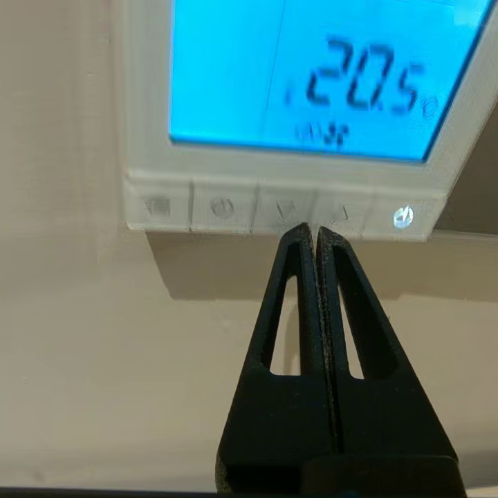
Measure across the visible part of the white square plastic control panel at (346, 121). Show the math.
Actual size ≈ 8.9 cm
Edges: (125, 121), (486, 121)
Size in pixels = 486 - 125 = 361 px
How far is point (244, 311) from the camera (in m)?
0.169
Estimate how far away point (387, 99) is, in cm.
10.7
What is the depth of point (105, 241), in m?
0.139
